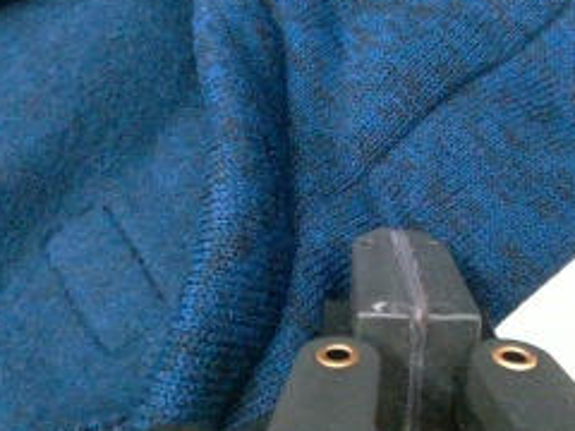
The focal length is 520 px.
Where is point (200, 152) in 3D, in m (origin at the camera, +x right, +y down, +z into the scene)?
(-0.020, -0.014, 0.123)

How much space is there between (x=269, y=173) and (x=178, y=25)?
0.06m

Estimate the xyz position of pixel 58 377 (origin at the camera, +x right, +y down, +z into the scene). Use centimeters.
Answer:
(-4.2, 3.0, 10.0)

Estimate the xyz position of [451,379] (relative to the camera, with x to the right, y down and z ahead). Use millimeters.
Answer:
(24, 24, 72)

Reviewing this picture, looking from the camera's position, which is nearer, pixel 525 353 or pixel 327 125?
pixel 525 353

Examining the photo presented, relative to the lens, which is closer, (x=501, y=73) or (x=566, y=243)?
(x=566, y=243)

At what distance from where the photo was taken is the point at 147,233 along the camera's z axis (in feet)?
0.38

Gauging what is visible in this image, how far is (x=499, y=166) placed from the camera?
0.328 feet

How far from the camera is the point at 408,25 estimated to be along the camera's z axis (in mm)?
121

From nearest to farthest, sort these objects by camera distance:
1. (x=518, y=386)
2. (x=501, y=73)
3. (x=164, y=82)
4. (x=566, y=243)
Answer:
1. (x=518, y=386)
2. (x=566, y=243)
3. (x=501, y=73)
4. (x=164, y=82)

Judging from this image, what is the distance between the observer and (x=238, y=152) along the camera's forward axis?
0.10 m

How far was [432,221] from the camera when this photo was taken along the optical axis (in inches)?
3.75

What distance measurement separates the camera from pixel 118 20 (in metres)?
0.14

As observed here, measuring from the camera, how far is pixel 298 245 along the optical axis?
0.10 meters

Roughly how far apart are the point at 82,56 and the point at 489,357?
0.396ft

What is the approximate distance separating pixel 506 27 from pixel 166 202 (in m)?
0.09

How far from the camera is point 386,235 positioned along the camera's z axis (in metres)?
0.09

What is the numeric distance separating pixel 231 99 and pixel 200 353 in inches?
2.04

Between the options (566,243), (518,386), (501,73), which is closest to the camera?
(518,386)

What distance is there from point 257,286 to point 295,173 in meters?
0.03

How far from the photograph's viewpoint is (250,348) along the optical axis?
3.66 inches

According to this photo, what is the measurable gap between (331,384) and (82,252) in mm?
74

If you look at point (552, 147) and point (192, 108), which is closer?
point (552, 147)
